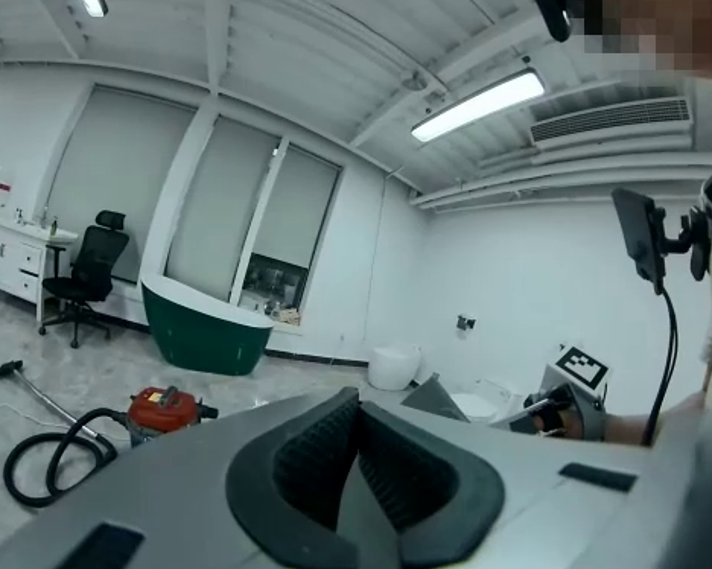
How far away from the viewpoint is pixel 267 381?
199.8 cm

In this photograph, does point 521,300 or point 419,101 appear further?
point 521,300

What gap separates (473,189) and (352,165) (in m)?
1.544

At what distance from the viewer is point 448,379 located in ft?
8.078

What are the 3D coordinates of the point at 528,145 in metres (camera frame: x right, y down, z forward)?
(1.713, -1.396, 1.781)

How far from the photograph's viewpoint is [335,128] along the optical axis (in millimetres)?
2475

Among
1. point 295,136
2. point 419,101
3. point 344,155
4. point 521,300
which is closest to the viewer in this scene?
point 419,101

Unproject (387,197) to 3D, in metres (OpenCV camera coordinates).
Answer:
(0.440, -1.239, 3.130)

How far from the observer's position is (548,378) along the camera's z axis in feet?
0.658

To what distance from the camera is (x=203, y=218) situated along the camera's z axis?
7.404 feet

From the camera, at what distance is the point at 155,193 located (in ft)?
6.379

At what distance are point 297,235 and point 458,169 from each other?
222.4 cm

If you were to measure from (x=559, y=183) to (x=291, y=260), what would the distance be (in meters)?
2.972

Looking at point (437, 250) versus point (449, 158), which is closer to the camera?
point (449, 158)

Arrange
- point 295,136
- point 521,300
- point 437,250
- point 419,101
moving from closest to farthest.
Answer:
point 419,101 → point 521,300 → point 295,136 → point 437,250

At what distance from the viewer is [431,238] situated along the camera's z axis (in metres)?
3.333

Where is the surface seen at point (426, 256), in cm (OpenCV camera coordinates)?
(104.7, -42.1, 332.0)

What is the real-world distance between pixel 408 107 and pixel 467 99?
1.953ft

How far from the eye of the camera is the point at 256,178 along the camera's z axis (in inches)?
96.83

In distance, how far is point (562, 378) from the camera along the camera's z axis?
7.13 inches

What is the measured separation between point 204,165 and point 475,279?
11.167 feet

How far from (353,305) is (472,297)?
1.496 meters

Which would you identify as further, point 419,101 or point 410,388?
point 410,388
